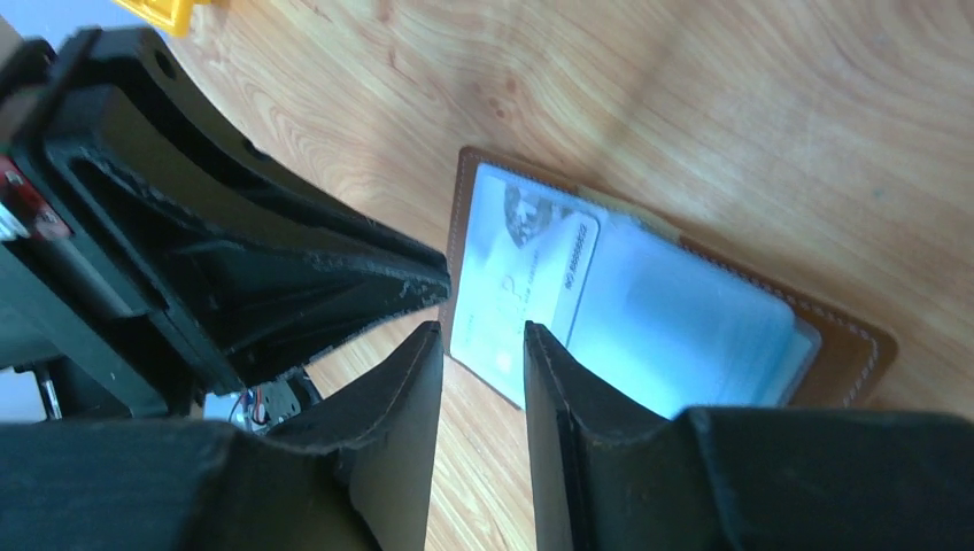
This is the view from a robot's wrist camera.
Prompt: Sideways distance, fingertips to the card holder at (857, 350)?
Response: 10.3 centimetres to the right or so.

